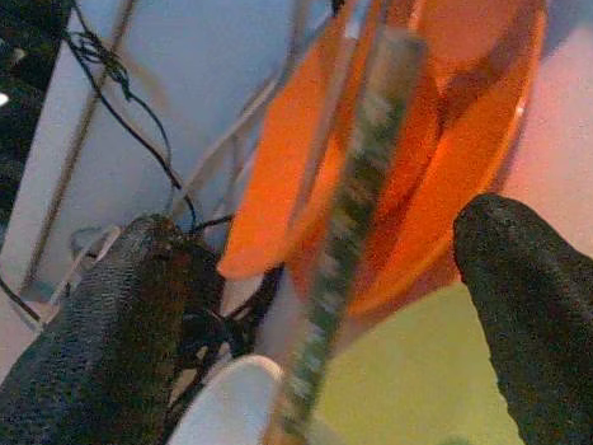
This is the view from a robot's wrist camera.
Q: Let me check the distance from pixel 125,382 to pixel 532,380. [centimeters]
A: 5.8 centimeters
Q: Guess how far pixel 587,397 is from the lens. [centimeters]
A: 6.5 centimeters
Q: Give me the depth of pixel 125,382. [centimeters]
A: 6.9 centimeters
